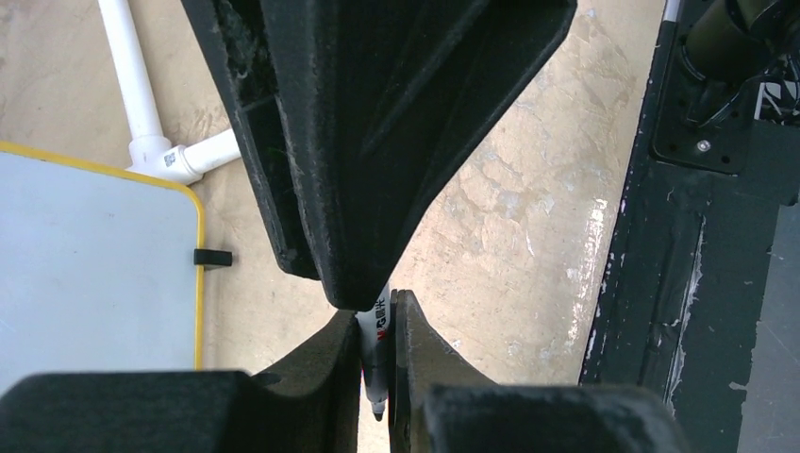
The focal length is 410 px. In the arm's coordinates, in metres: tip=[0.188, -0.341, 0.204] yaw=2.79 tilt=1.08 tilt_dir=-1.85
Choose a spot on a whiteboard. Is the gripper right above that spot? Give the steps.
Whiteboard: pixel (101, 224)
Spot straight below the gripper: (384, 296)
Offset right in the picture ≈ -0.212 m
Offset up in the picture ≈ 0.054 m
Picture right, in the arm's axes = (cos(yaw), sin(yaw)) = (cos(2.79), sin(2.79)) = (-0.939, 0.344)
Picture up, in the arm's axes = (-sin(yaw), cos(yaw)) = (-0.344, -0.939)
Move = offset right × picture right + offset up × picture up = -0.212 × (-0.939, 0.344) + 0.054 × (-0.344, -0.939) = (0.180, -0.124) m
Goal = tip + move = (0.188, -0.341) + (0.180, -0.124) = (0.368, -0.465) m
Length of the move = √(0.180² + (-0.124)²) = 0.219 m
Lined up (within 0.02 m)? 0.219 ≥ 0.02, so no
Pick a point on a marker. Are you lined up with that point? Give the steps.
Marker: pixel (374, 382)
Spot straight below the gripper: (384, 296)
Offset right in the picture ≈ 0.001 m
Offset up in the picture ≈ -0.028 m
Picture right, in the arm's axes = (cos(yaw), sin(yaw)) = (cos(2.79), sin(2.79)) = (-0.939, 0.344)
Picture up, in the arm's axes = (-sin(yaw), cos(yaw)) = (-0.344, -0.939)
Move = offset right × picture right + offset up × picture up = 0.001 × (-0.939, 0.344) + (-0.028) × (-0.344, -0.939) = (0.009, 0.027) m
Goal = tip + move = (0.188, -0.341) + (0.009, 0.027) = (0.197, -0.314) m
Length of the move = √(0.009² + 0.027²) = 0.028 m
Lined up (within 0.02 m)? 0.028 ≥ 0.02, so no
